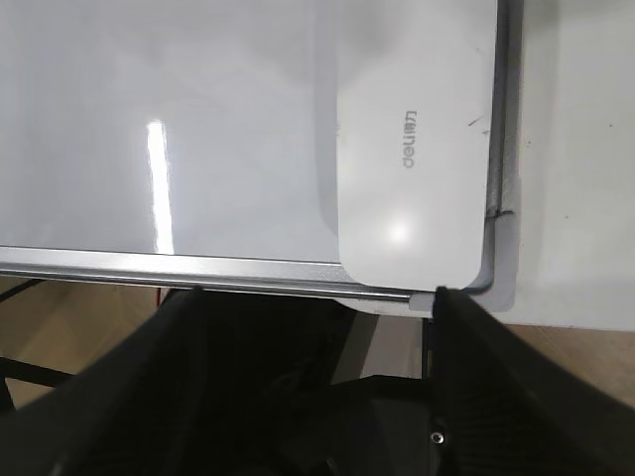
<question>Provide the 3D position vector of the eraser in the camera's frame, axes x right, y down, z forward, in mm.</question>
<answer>[40, -17, 198]</answer>
